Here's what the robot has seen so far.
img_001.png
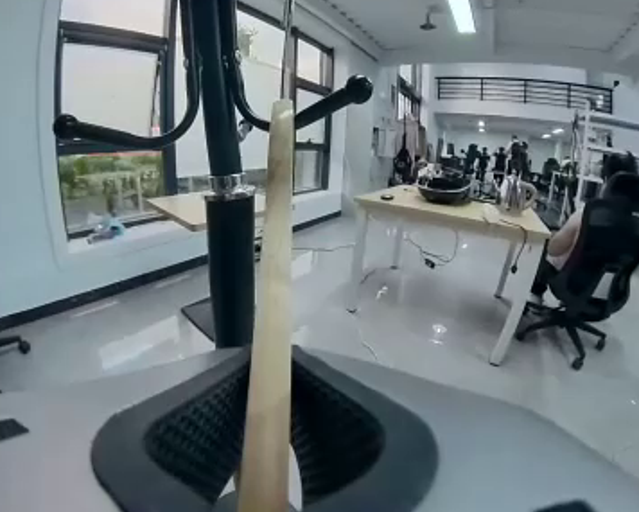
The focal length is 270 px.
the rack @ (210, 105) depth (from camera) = 0.6 feet
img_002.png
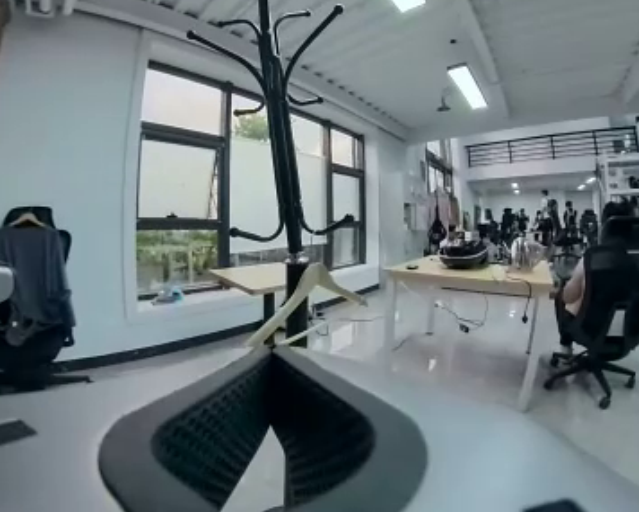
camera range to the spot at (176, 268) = 7.4 feet
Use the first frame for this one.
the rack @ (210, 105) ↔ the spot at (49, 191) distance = 5.7 feet
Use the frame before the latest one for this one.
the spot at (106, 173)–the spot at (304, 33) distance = 9.4 feet
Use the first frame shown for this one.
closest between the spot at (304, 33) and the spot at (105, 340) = the spot at (105, 340)
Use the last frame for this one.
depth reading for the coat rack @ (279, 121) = 1.8 feet
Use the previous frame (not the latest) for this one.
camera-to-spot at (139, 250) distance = 5.7 feet
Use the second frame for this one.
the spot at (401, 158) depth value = 15.2 feet
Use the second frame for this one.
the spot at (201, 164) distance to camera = 7.3 feet
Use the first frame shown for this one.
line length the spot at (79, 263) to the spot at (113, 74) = 4.4 feet
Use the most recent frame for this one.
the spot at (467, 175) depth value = 14.8 feet
